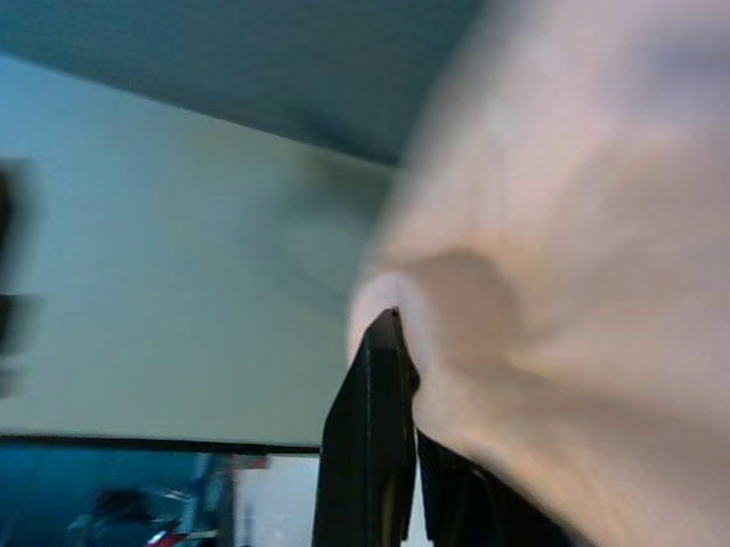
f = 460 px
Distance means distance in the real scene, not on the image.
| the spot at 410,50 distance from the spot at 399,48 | 0.7 centimeters. |
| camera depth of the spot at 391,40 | 28.8 centimeters. |
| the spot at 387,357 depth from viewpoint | 7.7 centimeters. |
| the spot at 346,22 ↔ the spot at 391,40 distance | 3.1 centimeters. |
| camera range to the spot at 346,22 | 27.8 centimeters. |
